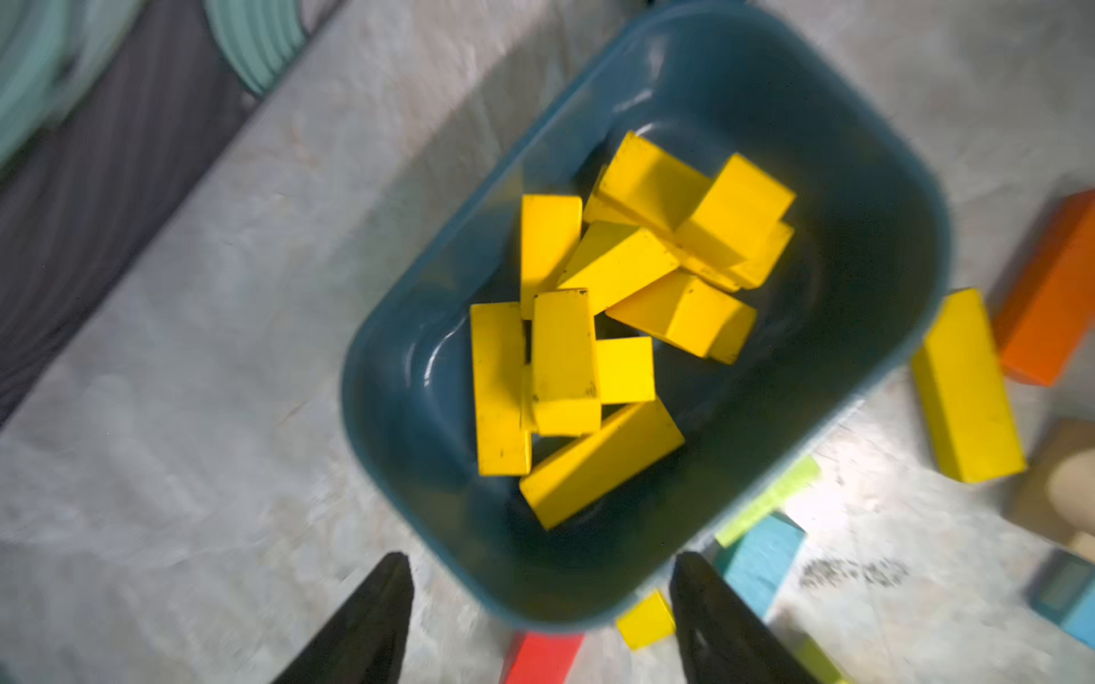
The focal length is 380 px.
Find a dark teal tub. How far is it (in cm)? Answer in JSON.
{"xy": [709, 79], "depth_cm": 17.9}
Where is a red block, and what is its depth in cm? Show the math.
Location: (542, 656)
Edges: (507, 658), (573, 659)
Apparent size = √((573 - 507)² + (659 - 658)²) = 66 px
Real size ≈ 3.8 cm
Depth = focal length · real size / apparent size = 380 · 3.8 / 66 = 21.9 cm
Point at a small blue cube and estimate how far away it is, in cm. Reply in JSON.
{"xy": [754, 564], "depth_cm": 20.8}
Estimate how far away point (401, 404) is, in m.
0.204
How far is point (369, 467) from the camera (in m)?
0.171
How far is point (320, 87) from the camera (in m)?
0.233
